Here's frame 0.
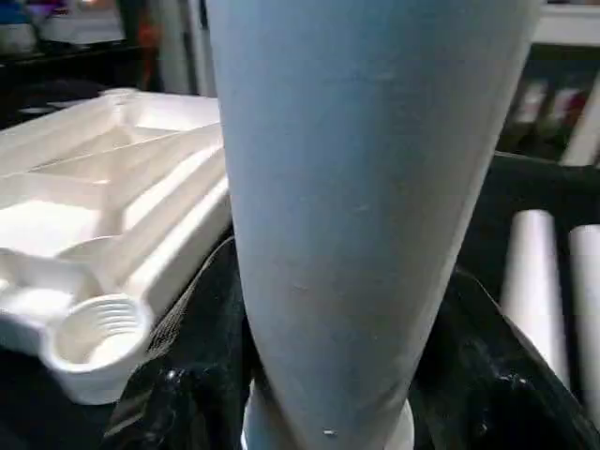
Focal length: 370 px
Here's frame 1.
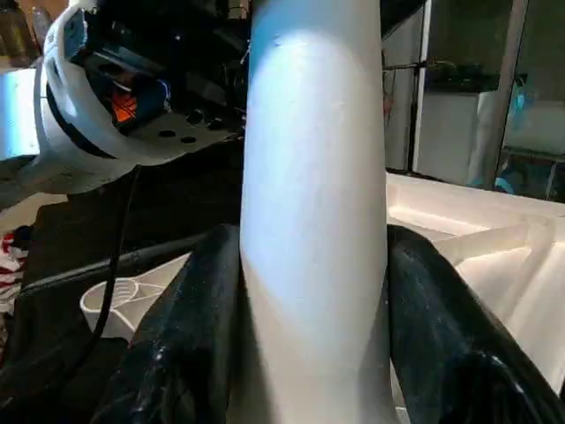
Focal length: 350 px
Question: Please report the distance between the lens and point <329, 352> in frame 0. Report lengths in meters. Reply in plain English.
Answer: The picture puts point <329, 352> in frame 0 at a depth of 0.062 m.

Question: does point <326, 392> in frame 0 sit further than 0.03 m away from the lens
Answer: yes

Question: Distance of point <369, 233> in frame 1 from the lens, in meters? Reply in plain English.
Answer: The camera is separated from point <369, 233> in frame 1 by 0.088 m.

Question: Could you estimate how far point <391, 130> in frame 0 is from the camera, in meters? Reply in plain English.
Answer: Along the camera's viewing axis, point <391, 130> in frame 0 is 0.043 m out.

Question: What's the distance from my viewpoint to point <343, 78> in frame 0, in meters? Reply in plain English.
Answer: The estimated depth of point <343, 78> in frame 0 from the camera is 0.040 m.

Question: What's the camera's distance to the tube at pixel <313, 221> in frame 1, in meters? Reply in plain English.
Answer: Seen from the camera, the tube at pixel <313, 221> in frame 1 lies at a depth of 0.085 m.

